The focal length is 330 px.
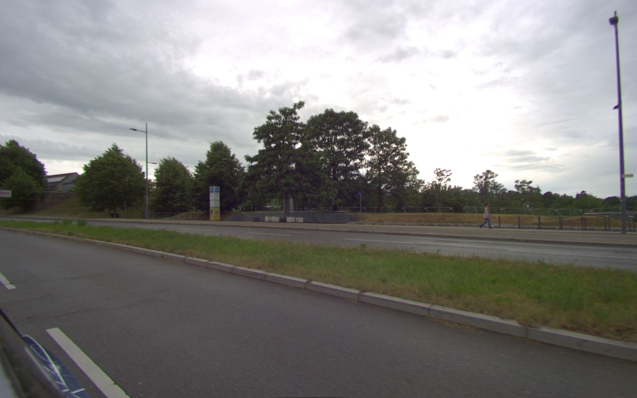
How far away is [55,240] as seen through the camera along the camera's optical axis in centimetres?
1450

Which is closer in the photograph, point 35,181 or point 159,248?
point 159,248

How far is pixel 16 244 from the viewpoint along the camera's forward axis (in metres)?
13.6

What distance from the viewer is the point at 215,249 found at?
33.4 feet

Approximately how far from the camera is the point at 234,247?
33.2 ft

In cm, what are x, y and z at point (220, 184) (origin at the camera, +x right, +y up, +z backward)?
(-1086, 146, -3840)

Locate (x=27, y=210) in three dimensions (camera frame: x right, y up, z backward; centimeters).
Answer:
(-4671, -194, -5407)

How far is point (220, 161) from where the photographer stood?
38.6m

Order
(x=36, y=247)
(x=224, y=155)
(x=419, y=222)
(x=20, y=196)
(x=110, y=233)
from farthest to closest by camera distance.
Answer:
1. (x=20, y=196)
2. (x=224, y=155)
3. (x=419, y=222)
4. (x=110, y=233)
5. (x=36, y=247)

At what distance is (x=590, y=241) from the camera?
11701mm

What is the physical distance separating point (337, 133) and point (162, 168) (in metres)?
26.4

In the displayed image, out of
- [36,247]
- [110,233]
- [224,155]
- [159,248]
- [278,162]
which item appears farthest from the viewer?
[224,155]

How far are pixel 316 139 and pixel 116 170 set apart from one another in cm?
2558

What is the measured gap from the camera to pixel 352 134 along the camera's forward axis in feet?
138

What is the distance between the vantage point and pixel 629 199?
1511 cm

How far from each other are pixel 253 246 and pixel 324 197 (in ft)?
61.1

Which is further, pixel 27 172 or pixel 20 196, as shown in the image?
pixel 27 172

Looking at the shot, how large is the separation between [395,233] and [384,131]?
101ft

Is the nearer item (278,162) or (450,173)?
(278,162)

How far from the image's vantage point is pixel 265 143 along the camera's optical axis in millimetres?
32930

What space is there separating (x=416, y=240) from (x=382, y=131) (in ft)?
111

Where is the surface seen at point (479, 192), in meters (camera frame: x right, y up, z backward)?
(28.02, 0.84, -55.95)

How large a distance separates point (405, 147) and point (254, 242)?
122 ft
